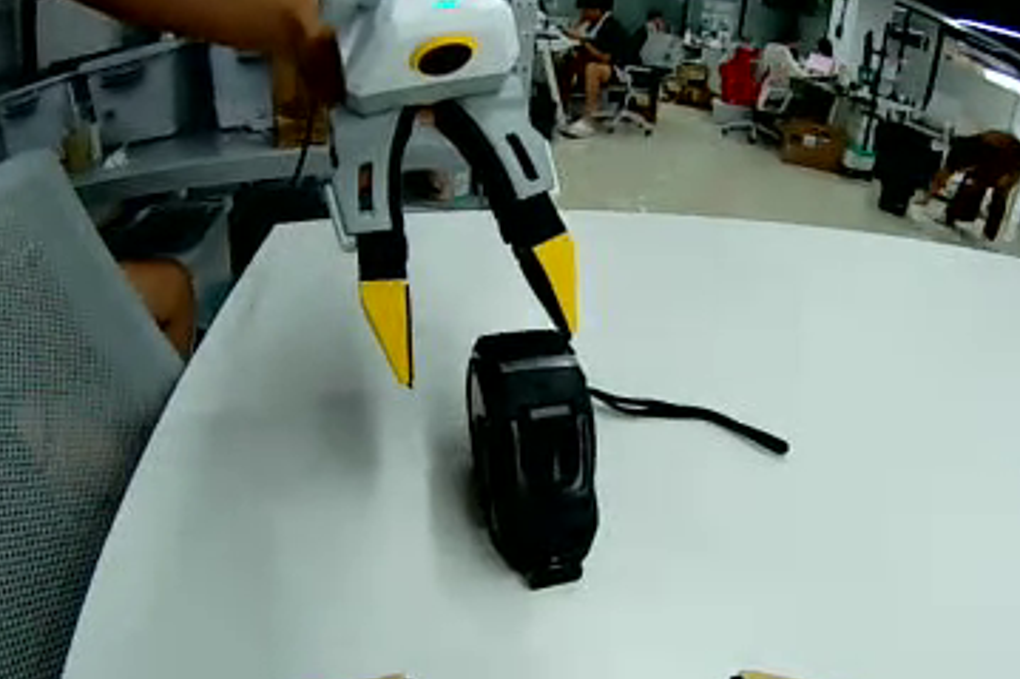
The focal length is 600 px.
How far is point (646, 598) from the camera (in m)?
0.250
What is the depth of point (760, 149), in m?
4.451
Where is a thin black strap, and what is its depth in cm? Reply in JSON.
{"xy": [620, 404], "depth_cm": 35.3}
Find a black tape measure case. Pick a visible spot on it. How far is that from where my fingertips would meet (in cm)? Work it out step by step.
Where the fingertips would meet: at (597, 671), depth ~ 12.5 cm
Black tape measure case: at (527, 384), depth ~ 22.9 cm
Ahead = object depth - fingertip depth = 22.9 - 12.5 = 10.4 cm
Right of the fingertips ~ -2.4 cm
Down from the fingertips ~ -6.6 cm
Straight-line distance = sqrt(ahead**2 + right**2 + down**2) = sqrt(10.4**2 + (-2.4)**2 + (-6.6)**2) = 12.5 cm
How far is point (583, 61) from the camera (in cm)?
379.5
